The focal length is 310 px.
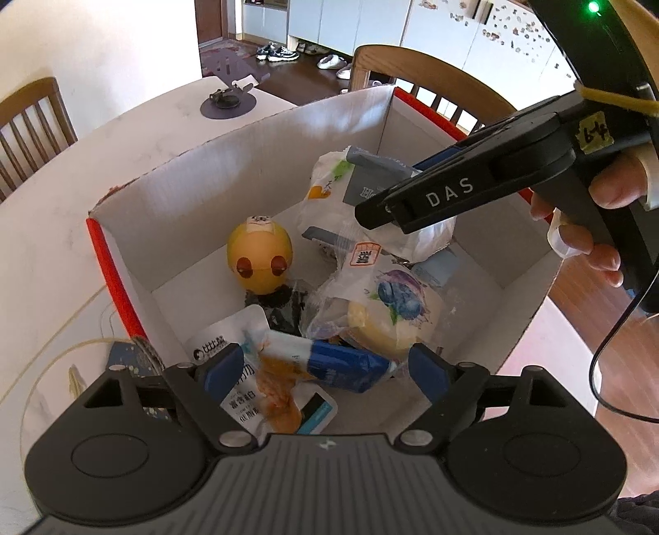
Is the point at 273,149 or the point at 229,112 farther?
the point at 229,112

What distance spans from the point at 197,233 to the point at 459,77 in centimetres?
59.1

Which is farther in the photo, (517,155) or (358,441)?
(517,155)

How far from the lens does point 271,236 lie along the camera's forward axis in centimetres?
20.2

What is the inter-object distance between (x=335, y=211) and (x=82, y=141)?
44.1 cm

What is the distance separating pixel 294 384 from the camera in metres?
0.20

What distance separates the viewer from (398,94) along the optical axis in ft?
0.83

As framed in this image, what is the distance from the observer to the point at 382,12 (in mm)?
1357

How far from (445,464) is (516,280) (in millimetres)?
263

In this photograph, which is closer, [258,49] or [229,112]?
[229,112]

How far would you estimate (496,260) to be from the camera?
271 millimetres

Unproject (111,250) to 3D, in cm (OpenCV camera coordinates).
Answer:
(-12.9, -1.5, 15.2)

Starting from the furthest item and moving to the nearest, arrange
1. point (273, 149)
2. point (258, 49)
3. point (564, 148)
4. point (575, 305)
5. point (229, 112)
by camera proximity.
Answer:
1. point (258, 49)
2. point (575, 305)
3. point (229, 112)
4. point (273, 149)
5. point (564, 148)

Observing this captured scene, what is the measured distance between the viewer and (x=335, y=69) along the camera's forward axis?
76.28 inches

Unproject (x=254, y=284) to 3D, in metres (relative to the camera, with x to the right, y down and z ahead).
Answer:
(-0.047, 0.006, 0.200)

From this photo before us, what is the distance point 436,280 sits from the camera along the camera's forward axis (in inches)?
9.47

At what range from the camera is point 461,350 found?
0.758ft

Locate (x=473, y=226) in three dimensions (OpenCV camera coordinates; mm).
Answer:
(141, -47, 273)

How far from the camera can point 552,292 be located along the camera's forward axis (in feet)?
4.17

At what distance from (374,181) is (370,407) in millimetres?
162

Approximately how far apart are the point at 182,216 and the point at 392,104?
0.22 meters

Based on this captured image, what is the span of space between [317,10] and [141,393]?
243.7 cm

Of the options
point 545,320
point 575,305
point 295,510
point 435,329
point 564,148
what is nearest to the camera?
point 295,510
